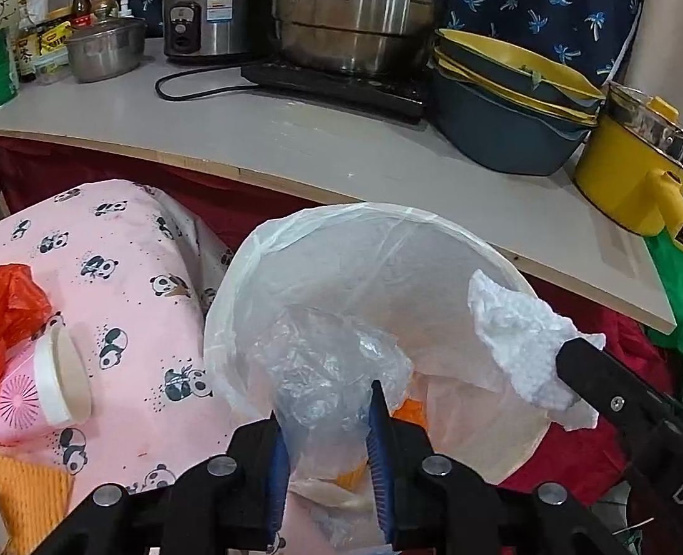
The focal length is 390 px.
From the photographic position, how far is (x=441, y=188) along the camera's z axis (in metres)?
0.388

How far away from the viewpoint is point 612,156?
38.5 cm

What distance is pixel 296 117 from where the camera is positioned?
0.477m

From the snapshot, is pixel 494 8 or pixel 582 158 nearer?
pixel 582 158

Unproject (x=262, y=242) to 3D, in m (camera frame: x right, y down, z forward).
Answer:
(-0.061, -0.027, 0.292)

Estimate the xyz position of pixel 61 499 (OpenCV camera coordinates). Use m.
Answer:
(-0.163, 0.128, 0.151)

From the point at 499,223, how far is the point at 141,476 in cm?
36.7

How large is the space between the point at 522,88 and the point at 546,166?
0.135 m

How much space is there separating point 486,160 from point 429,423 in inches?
12.89

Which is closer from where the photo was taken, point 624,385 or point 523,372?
point 624,385

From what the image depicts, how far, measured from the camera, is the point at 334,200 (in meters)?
0.356

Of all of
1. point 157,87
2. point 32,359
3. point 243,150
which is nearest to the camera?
point 32,359

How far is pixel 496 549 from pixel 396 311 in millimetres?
364

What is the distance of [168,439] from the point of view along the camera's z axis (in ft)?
0.648

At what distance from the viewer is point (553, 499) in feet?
0.195

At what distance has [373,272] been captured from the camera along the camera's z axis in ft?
1.240

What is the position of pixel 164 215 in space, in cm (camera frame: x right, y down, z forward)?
(-18.5, -6.6, 36.9)

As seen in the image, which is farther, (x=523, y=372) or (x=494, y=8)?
(x=494, y=8)

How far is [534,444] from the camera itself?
8.05 inches

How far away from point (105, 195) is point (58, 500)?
323mm

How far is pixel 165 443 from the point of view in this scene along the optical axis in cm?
19.6

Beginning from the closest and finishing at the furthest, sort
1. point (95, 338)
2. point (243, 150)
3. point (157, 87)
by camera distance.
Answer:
point (95, 338)
point (243, 150)
point (157, 87)

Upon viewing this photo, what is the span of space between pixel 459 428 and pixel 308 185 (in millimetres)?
288
